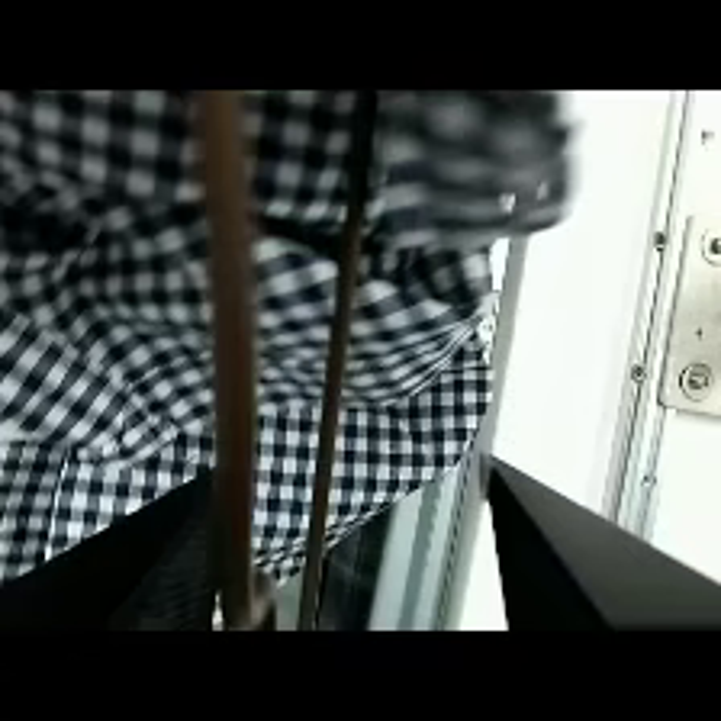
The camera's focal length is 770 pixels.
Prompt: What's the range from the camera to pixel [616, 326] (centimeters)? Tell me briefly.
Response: Approximately 40.0 cm.

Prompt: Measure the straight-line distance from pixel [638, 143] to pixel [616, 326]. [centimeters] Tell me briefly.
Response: I'd say 9.4 cm.

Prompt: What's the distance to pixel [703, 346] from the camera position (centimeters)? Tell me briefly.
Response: I'd say 39.6 cm.

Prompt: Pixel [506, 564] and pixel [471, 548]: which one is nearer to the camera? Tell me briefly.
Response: Pixel [506, 564].

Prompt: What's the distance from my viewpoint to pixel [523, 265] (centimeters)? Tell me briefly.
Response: Pixel [523, 265] sits about 37.8 cm away.

